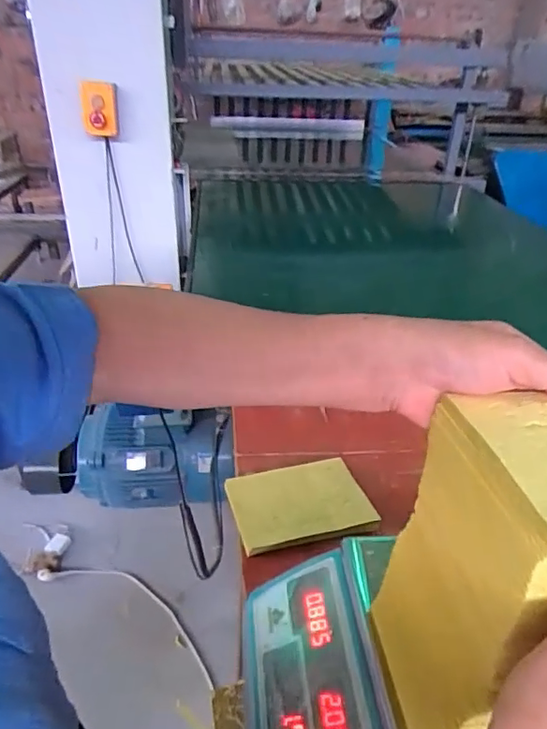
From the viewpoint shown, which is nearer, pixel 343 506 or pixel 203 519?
pixel 343 506

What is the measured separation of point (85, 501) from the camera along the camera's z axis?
5.408 feet

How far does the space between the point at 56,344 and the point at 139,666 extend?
1.304 meters

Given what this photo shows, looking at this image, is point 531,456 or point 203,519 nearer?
point 531,456

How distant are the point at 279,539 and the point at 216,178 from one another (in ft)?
5.900

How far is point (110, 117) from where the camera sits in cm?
118.1

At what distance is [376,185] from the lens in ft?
6.861

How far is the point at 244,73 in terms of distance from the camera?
2.472 meters

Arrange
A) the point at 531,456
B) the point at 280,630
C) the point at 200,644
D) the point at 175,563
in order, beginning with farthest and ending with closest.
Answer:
the point at 175,563 → the point at 200,644 → the point at 280,630 → the point at 531,456

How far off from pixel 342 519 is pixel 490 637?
1.104ft

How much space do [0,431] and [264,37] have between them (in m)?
2.066

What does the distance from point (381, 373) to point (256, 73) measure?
8.310ft

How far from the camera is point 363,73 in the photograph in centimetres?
221.5

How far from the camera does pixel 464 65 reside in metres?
2.098

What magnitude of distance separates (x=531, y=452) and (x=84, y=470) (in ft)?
4.518

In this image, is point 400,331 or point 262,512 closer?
point 400,331

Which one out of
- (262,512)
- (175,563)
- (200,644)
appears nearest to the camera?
(262,512)

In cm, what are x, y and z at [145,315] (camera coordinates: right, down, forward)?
(-8.9, -3.4, 36.9)

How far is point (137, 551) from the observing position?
1.571m

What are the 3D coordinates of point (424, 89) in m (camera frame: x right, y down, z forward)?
(0.628, -1.140, 2.203)

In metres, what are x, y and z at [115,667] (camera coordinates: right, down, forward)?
(-0.404, 0.776, 1.360)

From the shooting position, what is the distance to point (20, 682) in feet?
0.816

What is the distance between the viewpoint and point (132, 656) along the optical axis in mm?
1374
